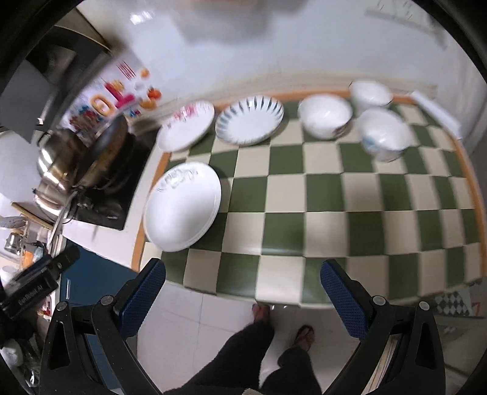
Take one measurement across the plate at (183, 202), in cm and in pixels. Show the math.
Physical size ~ 20.6 cm
Opposite edges: (156, 246), (208, 165)
Apparent size = sqrt((208 - 156)**2 + (246 - 165)**2) = 96 px
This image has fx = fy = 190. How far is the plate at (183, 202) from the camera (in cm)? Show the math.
Depth = focal length * physical size / apparent size = 190 * 20.6 / 96 = 40.8 cm
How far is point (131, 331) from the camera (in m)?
0.06
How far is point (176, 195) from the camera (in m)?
0.43
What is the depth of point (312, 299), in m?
0.26
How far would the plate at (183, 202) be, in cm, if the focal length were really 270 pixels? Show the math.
Depth = focal length * physical size / apparent size = 270 * 20.6 / 96 = 57.9 cm
